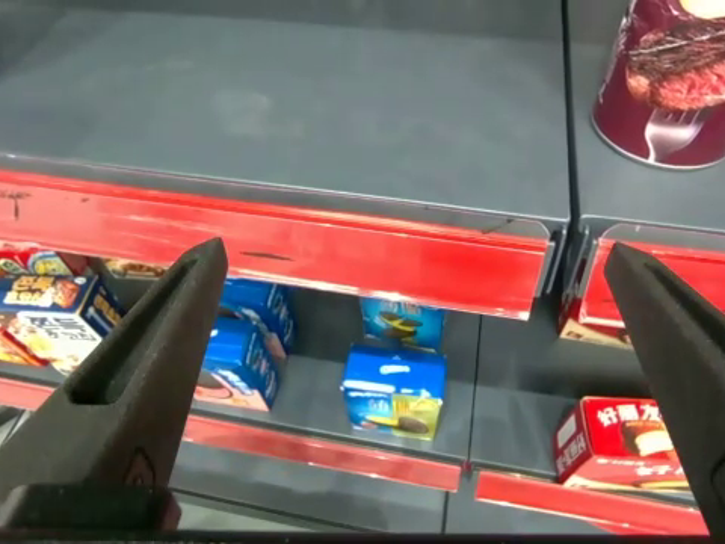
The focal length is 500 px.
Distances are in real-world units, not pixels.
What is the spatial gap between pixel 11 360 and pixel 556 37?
0.73 m

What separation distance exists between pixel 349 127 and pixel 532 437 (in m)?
0.45

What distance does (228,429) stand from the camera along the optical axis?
0.62 meters

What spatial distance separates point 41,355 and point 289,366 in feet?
0.99

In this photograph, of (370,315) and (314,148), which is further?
(370,315)

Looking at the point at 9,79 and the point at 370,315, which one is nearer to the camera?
the point at 9,79

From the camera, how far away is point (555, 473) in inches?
20.72

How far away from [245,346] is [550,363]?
0.36m

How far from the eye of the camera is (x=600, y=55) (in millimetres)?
264

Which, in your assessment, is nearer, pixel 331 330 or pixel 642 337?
pixel 642 337

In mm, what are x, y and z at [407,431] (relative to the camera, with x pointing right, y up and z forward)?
(50, -179, 551)

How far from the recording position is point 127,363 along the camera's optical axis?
0.286 ft

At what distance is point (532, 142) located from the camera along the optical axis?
9.08 inches

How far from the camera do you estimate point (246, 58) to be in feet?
0.95

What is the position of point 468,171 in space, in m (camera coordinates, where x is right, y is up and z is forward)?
(0.049, 0.046, 0.224)

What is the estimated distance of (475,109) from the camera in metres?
0.25

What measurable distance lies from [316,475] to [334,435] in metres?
0.52

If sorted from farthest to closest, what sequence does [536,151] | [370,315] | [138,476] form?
[370,315] > [536,151] > [138,476]

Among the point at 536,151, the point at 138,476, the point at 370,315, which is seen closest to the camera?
the point at 138,476

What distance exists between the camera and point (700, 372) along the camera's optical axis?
83 millimetres

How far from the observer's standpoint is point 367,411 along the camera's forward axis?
524 millimetres

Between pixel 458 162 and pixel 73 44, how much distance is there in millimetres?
257

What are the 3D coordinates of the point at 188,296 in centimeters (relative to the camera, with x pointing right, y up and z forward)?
(-3.5, -0.5, 9.9)
